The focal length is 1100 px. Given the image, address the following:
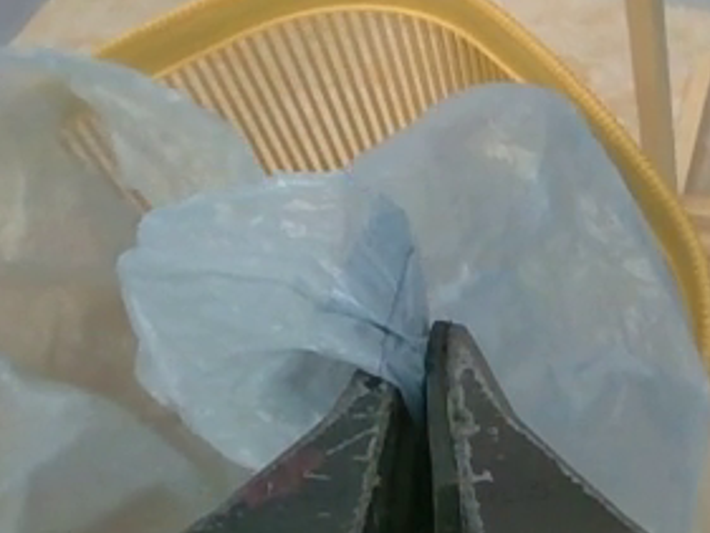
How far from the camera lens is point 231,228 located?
5.67 inches

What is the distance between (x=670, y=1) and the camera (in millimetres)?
745

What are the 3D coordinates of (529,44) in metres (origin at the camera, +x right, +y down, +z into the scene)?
(0.055, -0.070, 0.335)

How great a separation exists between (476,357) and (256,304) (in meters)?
0.028

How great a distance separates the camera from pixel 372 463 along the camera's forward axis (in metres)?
0.097

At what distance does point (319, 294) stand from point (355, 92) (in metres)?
0.288

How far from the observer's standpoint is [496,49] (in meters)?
0.354

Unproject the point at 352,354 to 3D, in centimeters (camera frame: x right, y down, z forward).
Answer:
(0.0, 1.0, 12.8)

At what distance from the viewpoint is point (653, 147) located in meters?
0.541

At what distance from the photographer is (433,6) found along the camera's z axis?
37.2cm

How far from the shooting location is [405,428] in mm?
112

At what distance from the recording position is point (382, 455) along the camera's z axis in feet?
0.329
